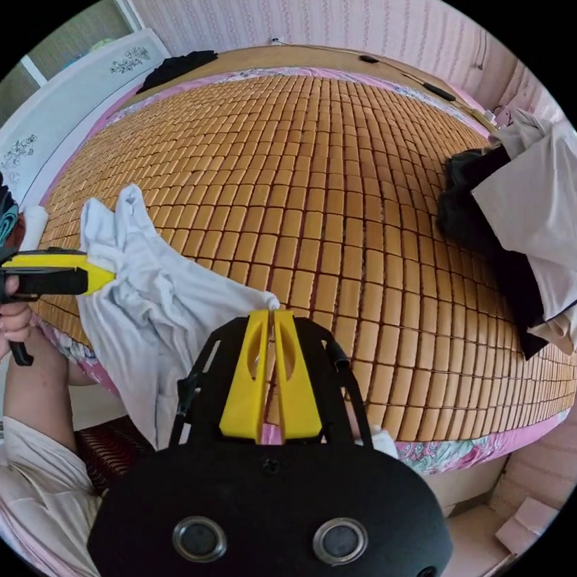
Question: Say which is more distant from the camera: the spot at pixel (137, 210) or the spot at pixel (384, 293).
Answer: spot at pixel (137, 210)

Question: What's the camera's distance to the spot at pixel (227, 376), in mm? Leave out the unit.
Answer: 69

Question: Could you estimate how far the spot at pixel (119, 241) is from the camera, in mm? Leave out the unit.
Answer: 202

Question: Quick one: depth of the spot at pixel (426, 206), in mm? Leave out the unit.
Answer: 213

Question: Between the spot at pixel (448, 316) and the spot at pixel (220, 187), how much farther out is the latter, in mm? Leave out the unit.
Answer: 62

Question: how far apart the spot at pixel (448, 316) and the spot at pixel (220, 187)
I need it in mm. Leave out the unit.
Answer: 307

